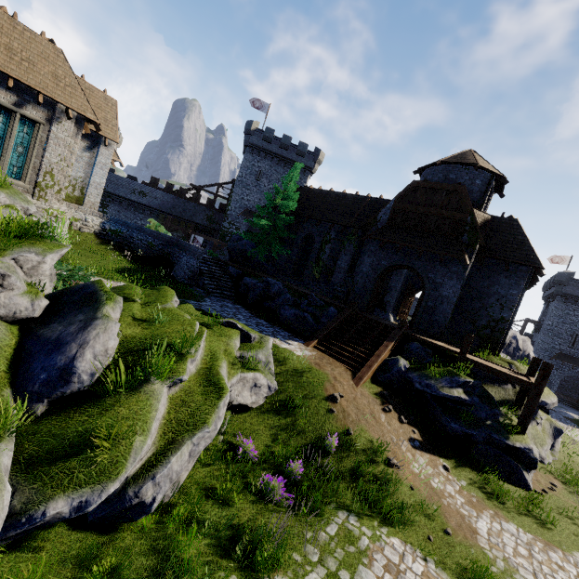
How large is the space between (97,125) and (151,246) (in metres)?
7.95

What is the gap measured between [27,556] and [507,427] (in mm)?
15763

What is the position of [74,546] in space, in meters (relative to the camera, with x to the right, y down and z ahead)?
(-3.47, 4.14, 4.80)

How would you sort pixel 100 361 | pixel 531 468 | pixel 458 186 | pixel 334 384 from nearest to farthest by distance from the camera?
pixel 100 361 < pixel 334 384 < pixel 531 468 < pixel 458 186

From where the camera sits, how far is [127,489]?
533 cm

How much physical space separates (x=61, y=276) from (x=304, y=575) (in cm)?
992

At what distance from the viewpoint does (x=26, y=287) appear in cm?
656

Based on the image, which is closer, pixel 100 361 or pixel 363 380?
pixel 100 361

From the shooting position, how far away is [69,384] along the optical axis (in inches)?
223

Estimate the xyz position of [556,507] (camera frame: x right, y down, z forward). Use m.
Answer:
(10.06, 8.23, 11.21)

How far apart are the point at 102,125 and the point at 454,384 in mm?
27361

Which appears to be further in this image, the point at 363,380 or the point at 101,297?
the point at 363,380

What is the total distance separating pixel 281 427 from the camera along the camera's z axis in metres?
9.46

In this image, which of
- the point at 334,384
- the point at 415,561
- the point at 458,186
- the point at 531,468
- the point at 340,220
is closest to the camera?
the point at 415,561

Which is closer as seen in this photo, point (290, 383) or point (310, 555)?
point (310, 555)

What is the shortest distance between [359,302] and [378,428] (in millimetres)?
10289

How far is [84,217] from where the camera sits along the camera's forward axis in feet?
67.1

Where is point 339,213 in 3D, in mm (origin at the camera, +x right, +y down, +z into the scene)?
(4236, -6424, 25044)

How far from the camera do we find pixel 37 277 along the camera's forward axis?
7173mm

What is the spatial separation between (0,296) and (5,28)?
18.5 metres

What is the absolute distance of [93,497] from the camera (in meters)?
4.69

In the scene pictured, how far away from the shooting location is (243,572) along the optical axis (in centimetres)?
537

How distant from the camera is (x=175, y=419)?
6470mm
